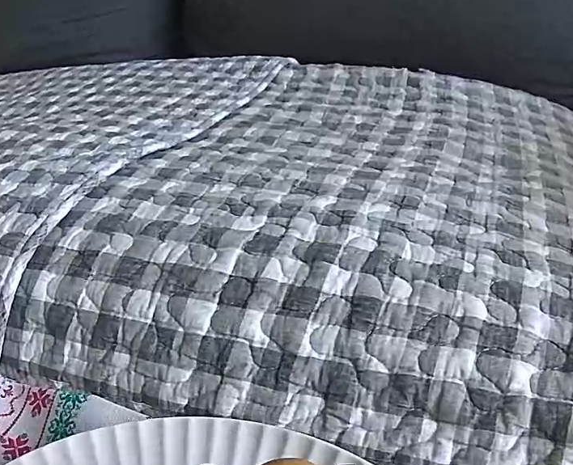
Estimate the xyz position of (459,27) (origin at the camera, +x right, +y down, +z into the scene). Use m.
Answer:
(0.190, -0.234, 0.630)

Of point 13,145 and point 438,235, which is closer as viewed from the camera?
point 438,235

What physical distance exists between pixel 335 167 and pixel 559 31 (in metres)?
0.378

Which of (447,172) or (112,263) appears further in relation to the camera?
(447,172)

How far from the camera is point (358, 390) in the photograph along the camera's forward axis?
248 mm

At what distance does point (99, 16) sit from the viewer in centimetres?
80.0

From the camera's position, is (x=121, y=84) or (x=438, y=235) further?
(x=121, y=84)

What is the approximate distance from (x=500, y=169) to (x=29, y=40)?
0.719 m

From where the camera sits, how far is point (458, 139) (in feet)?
1.567

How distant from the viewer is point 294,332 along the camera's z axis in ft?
0.879

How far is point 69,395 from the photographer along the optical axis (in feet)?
0.885

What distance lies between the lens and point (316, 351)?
263 mm

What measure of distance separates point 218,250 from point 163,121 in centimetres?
24.8

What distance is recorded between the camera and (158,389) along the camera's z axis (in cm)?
27.4

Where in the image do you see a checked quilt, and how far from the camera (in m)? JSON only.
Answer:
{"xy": [282, 244], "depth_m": 0.307}

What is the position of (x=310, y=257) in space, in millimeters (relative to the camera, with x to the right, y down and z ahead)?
(12, 12, 297)

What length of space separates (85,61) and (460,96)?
518mm

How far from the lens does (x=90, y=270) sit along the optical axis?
31.0cm

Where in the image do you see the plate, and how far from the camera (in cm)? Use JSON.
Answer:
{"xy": [120, 446], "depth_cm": 21.7}
